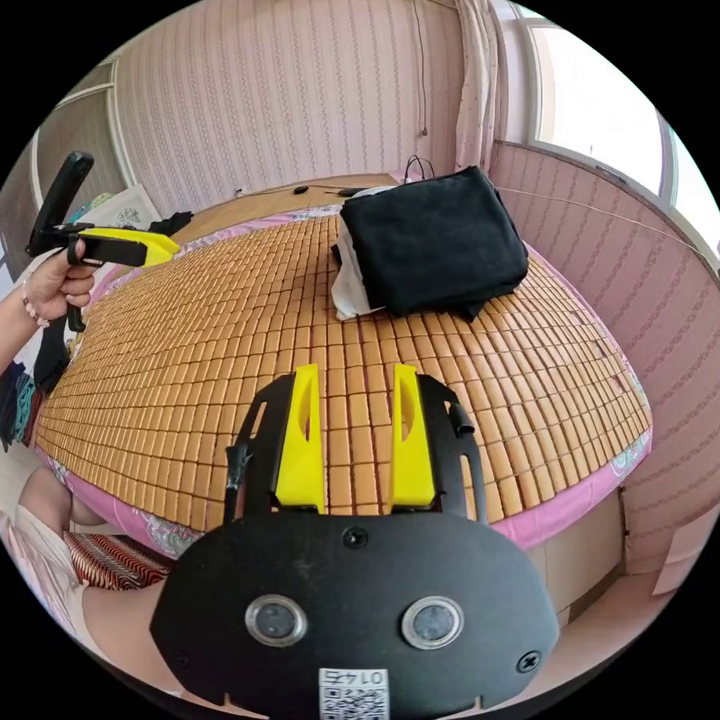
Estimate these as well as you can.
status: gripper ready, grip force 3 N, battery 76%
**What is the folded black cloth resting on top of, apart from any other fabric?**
It is on the tan tiled mat that covers the bed.

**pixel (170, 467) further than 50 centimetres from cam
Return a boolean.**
False

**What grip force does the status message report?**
3 N

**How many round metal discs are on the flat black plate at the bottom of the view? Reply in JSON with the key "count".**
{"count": 2}

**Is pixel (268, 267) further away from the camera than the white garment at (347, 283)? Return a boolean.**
True

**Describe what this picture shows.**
A fisheye view over a black gripper with yellow fingers shows a bed with a tan tiled mat and folded dark cloth on it, while a person at the left holds up another black and yellow tool.

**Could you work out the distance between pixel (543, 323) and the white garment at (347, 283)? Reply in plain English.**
About 38.0 centimetres apart.

